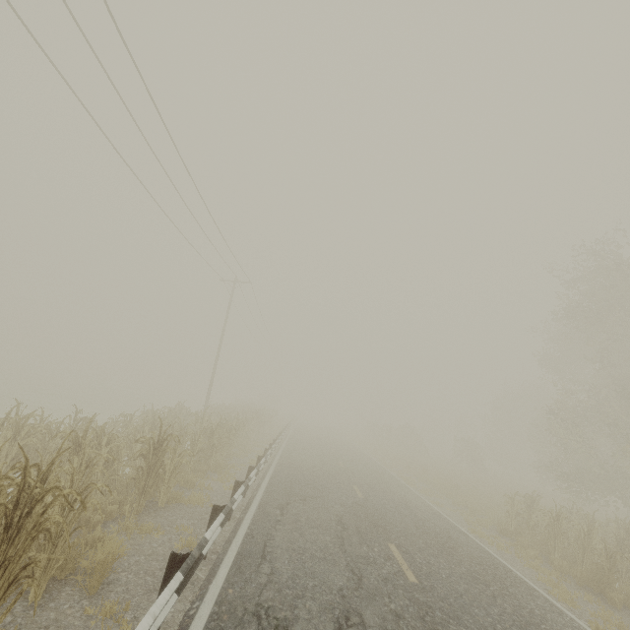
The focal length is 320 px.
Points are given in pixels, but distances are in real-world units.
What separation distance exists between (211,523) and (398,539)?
5.23 meters

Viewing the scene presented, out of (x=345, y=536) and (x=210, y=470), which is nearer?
(x=345, y=536)

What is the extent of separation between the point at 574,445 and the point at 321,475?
46.8 ft

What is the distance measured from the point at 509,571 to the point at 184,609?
8.37m

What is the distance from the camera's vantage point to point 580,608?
291 inches

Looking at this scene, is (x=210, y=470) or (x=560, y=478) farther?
(x=560, y=478)

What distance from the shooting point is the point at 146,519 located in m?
6.93

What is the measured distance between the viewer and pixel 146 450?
7289 millimetres

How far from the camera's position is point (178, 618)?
4266mm

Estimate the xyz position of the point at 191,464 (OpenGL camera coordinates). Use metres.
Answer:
(-4.25, -5.13, -10.84)

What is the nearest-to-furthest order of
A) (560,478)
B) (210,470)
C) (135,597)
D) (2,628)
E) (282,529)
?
(2,628)
(135,597)
(282,529)
(210,470)
(560,478)

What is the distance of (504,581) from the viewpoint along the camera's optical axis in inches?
295

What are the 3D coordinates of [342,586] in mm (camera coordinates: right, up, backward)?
(477, -4782, -5555)

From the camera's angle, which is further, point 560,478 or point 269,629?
point 560,478

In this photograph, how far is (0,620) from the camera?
2980 millimetres

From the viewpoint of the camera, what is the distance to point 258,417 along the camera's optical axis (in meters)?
22.3

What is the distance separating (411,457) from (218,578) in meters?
33.2

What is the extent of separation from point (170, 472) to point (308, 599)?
4.58 meters

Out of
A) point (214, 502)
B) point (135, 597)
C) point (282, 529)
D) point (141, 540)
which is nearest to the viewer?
point (135, 597)

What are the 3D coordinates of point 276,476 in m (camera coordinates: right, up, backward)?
(-1.54, -6.40, -12.45)
